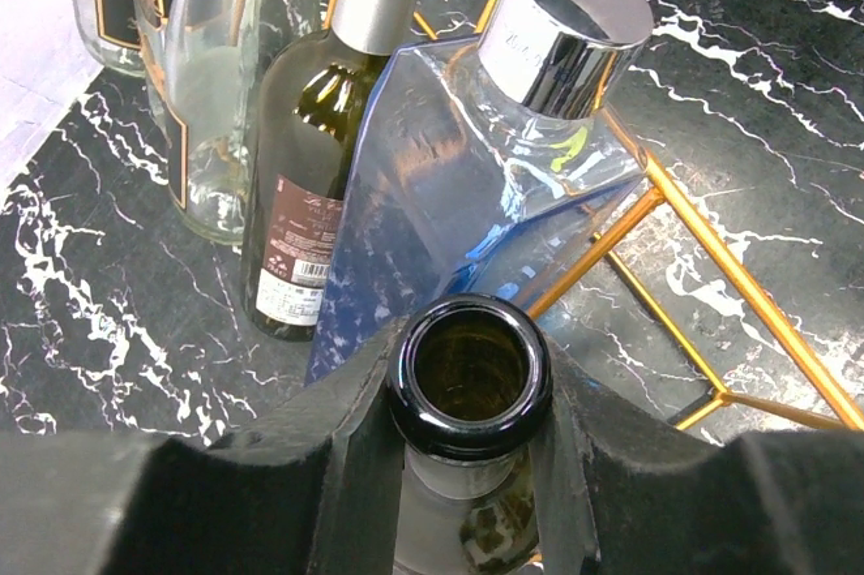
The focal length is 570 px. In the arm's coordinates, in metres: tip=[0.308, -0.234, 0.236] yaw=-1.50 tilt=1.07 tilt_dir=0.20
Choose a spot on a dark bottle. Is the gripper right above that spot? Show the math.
Dark bottle: pixel (469, 378)
Spot straight below the gripper: (467, 334)
Offset right in the image ≈ 0.006 m
Offset up in the image ≈ -0.010 m
Image right, in the arm's axes = (cos(yaw), sin(yaw)) = (cos(-1.50), sin(-1.50)) = (0.071, -0.997)
Image up, in the arm's axes = (-sin(yaw), cos(yaw)) = (0.997, 0.071)
Move = offset right · image right + offset up · image up = 0.006 · (0.071, -0.997) + (-0.010) · (0.997, 0.071) = (-0.010, -0.007) m
Target = tip + move = (0.308, -0.234) + (-0.010, -0.007) = (0.298, -0.241) m
Length of the move = √((-0.010)² + (-0.007)²) = 0.012 m
Lined up (within 0.02 m)? 0.012 < 0.02, so yes
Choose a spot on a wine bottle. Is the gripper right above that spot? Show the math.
Wine bottle: pixel (323, 73)
Spot straight below the gripper: (467, 334)
Offset right in the image ≈ -0.072 m
Offset up in the image ≈ 0.107 m
Image right, in the arm's axes = (cos(yaw), sin(yaw)) = (cos(-1.50), sin(-1.50)) = (0.071, -0.997)
Image up, in the arm's axes = (-sin(yaw), cos(yaw)) = (0.997, 0.071)
Move = offset right · image right + offset up · image up = -0.072 · (0.071, -0.997) + 0.107 · (0.997, 0.071) = (0.102, 0.079) m
Target = tip + move = (0.308, -0.234) + (0.102, 0.079) = (0.410, -0.155) m
Length of the move = √(0.102² + 0.079²) = 0.129 m
Lined up (within 0.02 m)? 0.129 ≥ 0.02, so no
